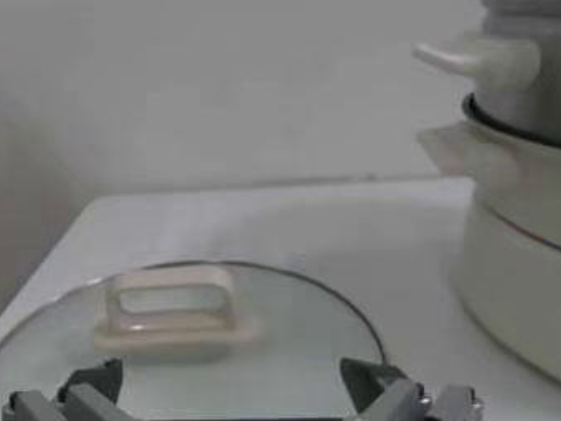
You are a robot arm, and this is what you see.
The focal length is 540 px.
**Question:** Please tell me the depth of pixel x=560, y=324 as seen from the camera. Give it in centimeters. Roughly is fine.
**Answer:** Approx. 33 centimeters

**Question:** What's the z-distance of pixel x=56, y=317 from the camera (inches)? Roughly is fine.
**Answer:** Approx. 17 inches

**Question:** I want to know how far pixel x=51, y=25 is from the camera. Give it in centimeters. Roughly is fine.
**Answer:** Approx. 63 centimeters

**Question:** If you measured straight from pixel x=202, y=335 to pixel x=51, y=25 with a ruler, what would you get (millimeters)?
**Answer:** Approx. 465 millimeters

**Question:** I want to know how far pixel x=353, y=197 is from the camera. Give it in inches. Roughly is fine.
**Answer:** Approx. 26 inches

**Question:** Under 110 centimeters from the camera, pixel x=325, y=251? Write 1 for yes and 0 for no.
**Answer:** 1

